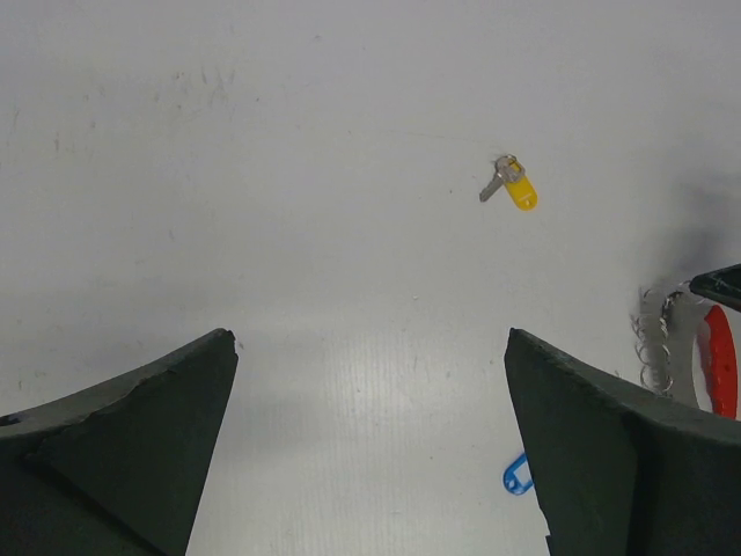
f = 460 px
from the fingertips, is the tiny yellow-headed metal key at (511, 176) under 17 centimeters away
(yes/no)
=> No.
